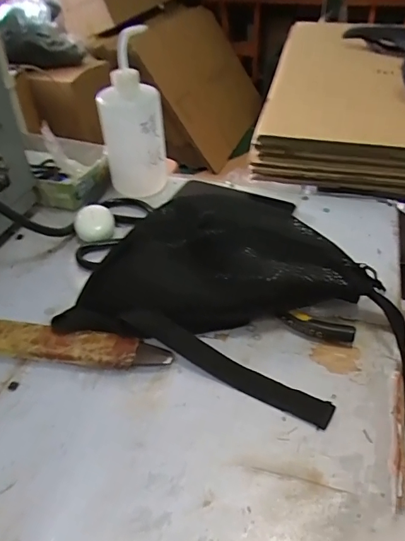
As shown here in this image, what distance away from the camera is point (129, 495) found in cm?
32.1

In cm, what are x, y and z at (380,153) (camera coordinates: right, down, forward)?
(22.7, -14.9, 57.1)

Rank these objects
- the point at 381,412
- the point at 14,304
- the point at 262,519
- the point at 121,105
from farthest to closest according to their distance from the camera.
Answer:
the point at 121,105, the point at 14,304, the point at 381,412, the point at 262,519

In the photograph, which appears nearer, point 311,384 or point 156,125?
point 311,384

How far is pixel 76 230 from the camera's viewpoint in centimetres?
55.7

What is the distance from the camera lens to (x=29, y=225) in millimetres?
515

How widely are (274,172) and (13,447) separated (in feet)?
1.527

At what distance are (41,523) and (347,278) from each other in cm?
31.9

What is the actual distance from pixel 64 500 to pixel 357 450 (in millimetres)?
220

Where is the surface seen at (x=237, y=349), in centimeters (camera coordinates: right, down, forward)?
(3.3, 7.4, 41.7)

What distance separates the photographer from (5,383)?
399 mm

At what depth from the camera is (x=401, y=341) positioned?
41.4cm

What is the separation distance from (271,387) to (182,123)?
213.5cm

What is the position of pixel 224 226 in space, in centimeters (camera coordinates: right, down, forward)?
(2.1, -4.2, 42.9)

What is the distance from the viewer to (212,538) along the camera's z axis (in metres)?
0.297

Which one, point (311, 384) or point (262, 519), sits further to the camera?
point (311, 384)

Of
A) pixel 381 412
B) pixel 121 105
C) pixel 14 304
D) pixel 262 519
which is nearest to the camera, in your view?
pixel 262 519

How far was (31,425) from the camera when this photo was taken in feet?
1.201

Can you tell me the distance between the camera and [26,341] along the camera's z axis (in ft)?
1.359

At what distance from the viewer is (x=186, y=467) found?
0.334m

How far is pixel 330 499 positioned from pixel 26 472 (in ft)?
0.736

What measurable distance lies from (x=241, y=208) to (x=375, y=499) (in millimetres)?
277

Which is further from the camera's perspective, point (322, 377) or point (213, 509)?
point (322, 377)
